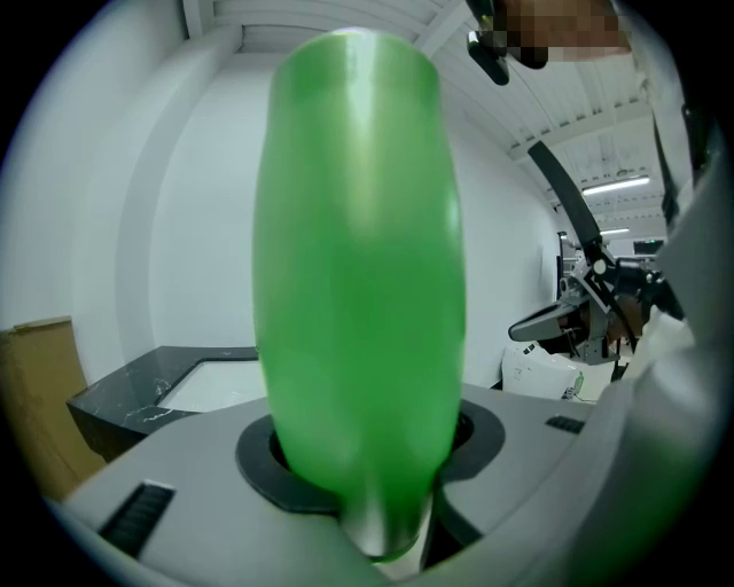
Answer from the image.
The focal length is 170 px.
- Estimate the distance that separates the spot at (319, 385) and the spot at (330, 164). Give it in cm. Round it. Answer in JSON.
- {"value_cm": 6}
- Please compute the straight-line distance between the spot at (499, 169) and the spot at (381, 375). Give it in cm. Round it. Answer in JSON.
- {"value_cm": 226}
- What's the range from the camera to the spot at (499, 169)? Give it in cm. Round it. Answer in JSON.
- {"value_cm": 131}
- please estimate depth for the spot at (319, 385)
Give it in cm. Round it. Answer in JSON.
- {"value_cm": 4}
